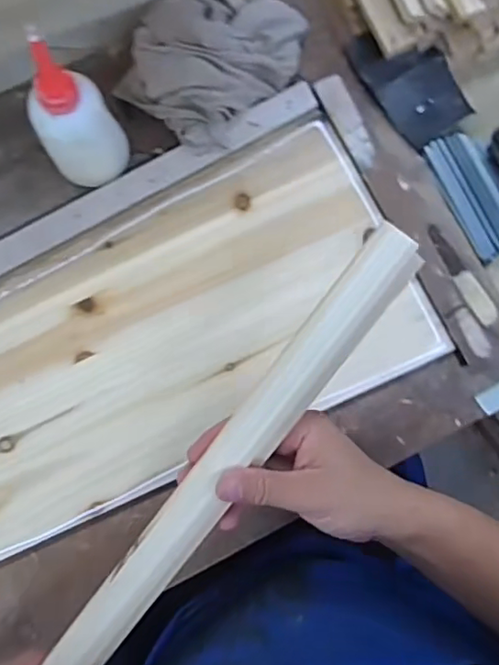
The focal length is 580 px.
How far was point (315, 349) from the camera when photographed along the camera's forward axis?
0.368 metres

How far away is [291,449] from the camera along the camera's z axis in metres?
0.395

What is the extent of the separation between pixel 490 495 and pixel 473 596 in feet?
2.731

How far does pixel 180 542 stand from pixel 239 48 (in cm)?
40.8

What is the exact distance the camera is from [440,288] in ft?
1.649

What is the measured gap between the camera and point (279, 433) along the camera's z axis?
38.0cm

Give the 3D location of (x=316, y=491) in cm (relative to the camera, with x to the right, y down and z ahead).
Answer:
(4.4, 10.5, 37.7)

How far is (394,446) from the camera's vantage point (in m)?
0.494

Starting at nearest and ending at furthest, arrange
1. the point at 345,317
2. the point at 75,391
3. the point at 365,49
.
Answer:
the point at 345,317
the point at 75,391
the point at 365,49

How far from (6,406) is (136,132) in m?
0.265

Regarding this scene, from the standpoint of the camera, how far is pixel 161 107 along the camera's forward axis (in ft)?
1.707

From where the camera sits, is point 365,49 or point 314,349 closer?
point 314,349

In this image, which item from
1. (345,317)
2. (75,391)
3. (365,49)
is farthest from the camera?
(365,49)

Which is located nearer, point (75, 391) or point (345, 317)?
point (345, 317)

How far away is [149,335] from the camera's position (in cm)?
50.1

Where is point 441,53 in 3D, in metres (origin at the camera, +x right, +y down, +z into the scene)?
(0.178, -0.255, 0.539)

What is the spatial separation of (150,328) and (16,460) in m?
0.153

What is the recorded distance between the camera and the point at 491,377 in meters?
0.509

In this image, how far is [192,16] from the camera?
0.531 m

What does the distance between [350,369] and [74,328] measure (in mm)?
236

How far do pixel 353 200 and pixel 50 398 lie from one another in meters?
0.308

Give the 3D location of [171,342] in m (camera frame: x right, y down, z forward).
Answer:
(-0.066, 0.010, 0.500)
